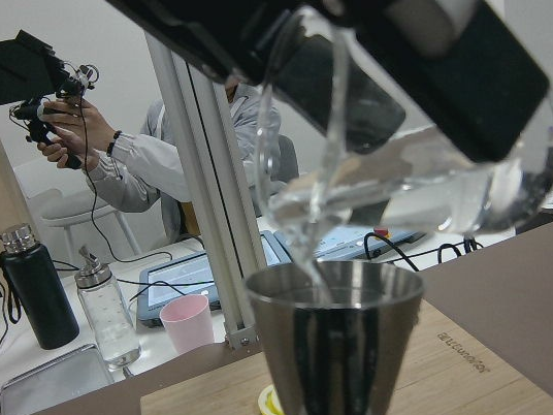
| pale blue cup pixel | pale blue cup not found |
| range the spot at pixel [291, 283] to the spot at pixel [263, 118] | 8.5 centimeters |
